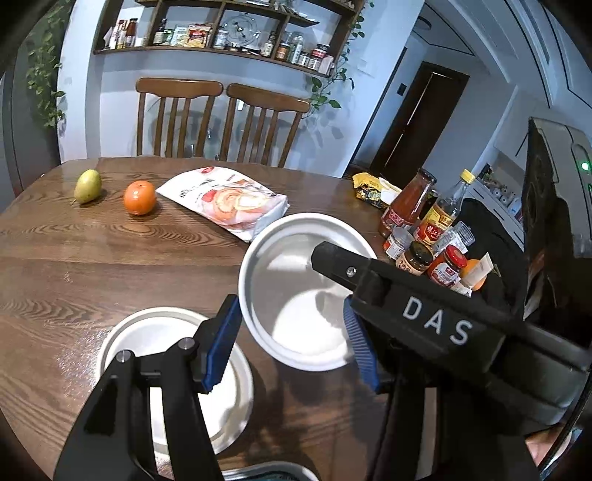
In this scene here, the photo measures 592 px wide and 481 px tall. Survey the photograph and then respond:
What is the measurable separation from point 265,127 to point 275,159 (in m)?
0.285

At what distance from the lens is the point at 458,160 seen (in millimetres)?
2008

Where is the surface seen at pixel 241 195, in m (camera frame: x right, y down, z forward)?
(-0.089, -0.073, 0.347)

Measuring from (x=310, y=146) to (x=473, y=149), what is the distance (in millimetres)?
1961

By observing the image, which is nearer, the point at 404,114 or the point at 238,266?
the point at 238,266

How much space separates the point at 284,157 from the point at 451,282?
3.378ft

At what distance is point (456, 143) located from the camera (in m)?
2.013

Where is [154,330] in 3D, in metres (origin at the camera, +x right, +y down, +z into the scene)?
(-0.130, 0.081, 0.166)

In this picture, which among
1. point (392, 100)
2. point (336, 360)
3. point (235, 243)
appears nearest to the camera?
point (336, 360)

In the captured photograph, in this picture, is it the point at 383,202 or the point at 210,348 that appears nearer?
the point at 210,348

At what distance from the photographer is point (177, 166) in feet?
1.472

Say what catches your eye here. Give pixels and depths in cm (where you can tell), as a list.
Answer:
- white snack bag (229,201): 33.4 cm
- wooden table (111,259): 24.0 cm
- white bowl (296,292): 13.9 cm
- pear (88,186)

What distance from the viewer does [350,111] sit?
1.268 metres

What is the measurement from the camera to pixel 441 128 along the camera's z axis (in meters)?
2.223

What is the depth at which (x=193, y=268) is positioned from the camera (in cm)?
28.8

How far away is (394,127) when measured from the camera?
116.19 inches

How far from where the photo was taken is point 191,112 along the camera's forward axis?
98.6 centimetres

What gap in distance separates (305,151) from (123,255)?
1.364m
